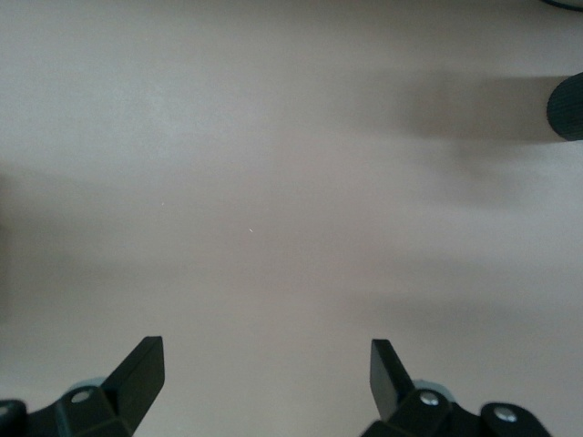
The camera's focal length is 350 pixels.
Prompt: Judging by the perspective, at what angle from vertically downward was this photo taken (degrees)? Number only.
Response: 8

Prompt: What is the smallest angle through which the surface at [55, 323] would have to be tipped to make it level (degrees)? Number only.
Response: 0

